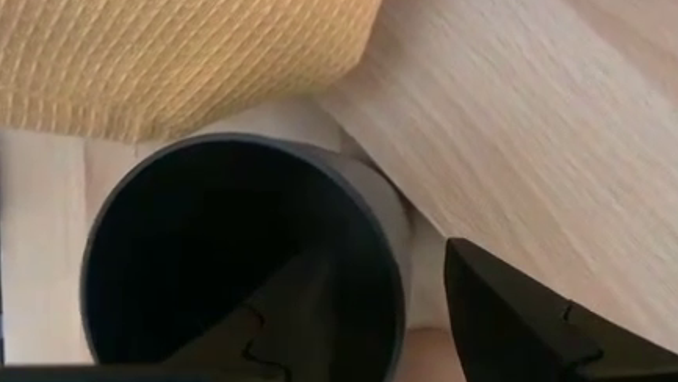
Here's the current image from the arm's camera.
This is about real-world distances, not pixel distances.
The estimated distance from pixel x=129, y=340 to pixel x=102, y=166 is 7 inches.
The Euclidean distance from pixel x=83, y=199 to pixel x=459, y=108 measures 8 inches.
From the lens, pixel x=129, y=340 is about 5 inches away.
